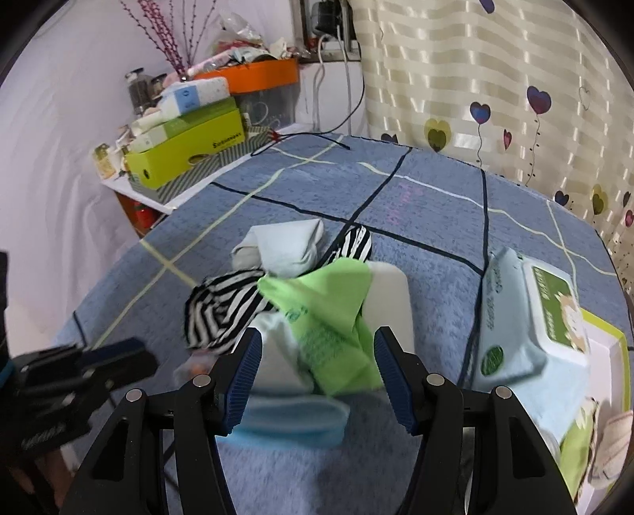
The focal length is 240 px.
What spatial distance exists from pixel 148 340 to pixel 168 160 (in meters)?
0.338

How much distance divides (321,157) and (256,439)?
1.293ft

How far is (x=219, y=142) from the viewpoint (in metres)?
0.436

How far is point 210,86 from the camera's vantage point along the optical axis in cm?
33.9

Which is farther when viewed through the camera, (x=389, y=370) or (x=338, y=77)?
(x=338, y=77)

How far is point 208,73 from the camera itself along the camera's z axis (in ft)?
1.287

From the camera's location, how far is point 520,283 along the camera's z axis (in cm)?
12.6

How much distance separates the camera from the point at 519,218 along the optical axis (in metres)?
0.254

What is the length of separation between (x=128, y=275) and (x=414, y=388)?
0.301m

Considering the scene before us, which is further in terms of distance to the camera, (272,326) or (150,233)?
(150,233)

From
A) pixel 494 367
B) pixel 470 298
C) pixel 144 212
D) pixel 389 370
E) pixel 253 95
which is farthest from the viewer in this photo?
pixel 144 212

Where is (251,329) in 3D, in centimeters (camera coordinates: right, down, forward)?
(-3.0, 2.8, 10.6)

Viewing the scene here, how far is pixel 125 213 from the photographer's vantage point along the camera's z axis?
0.722 meters

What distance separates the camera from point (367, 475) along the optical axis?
0.343 ft

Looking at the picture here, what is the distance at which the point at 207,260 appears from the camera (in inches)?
9.17

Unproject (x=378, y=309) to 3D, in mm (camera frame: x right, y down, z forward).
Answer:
(42, 28, 161)

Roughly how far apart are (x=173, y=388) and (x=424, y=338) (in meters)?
0.193
